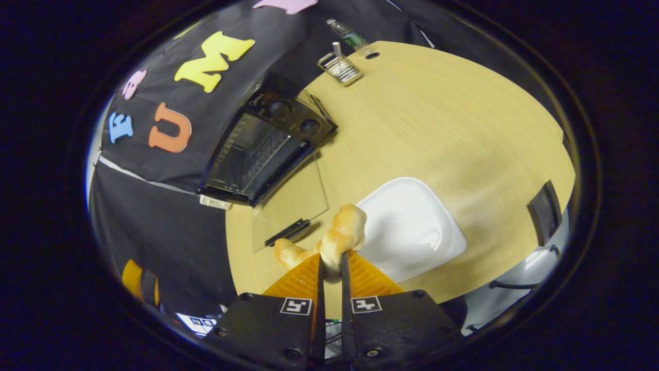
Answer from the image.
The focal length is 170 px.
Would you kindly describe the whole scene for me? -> A wide-angle view looks down on a light wooden table where a gripper holds a piece of bread beside a white dish. A black toaster oven with its door open stands on the table, and a metal grater is further back. Colourful letters are attached to dark fabric behind the table.
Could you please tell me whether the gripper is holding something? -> Yes, it is.
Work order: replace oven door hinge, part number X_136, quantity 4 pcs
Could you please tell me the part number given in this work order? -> The part number is X_136.
Measure how far pixel (318, 279) and the empty white plate located at (412, 226) are from each other. -> Roughly 160 mm
Is the camera more than 400 mm away from pixel (302, 122)? -> No
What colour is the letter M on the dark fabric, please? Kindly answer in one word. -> Yellow
What depth would a depth sensor at the camera report for the empty white plate located at (412, 226)? -> Roughly 197 mm
